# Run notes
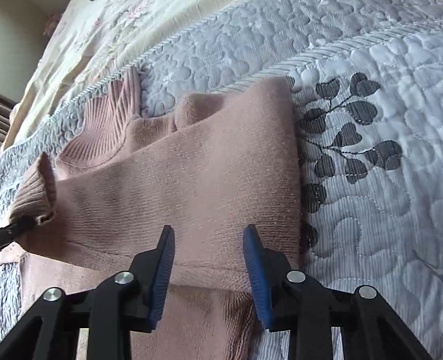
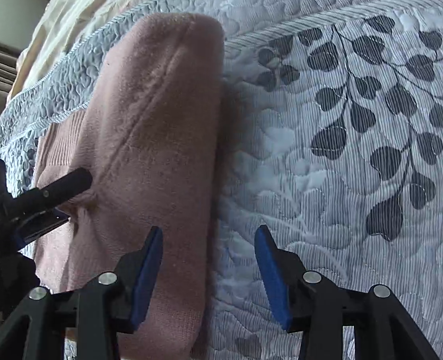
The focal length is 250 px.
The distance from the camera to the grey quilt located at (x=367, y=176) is 134 mm.
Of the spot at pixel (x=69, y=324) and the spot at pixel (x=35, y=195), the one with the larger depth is the spot at pixel (x=35, y=195).
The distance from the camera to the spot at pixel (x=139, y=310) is 73 mm.
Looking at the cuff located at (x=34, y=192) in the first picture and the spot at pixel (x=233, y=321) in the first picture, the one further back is the cuff located at (x=34, y=192) in the first picture.
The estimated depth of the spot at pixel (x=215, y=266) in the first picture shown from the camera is 151 mm.
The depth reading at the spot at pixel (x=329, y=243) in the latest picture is 140 mm.
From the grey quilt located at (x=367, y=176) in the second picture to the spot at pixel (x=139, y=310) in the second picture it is 142 mm.
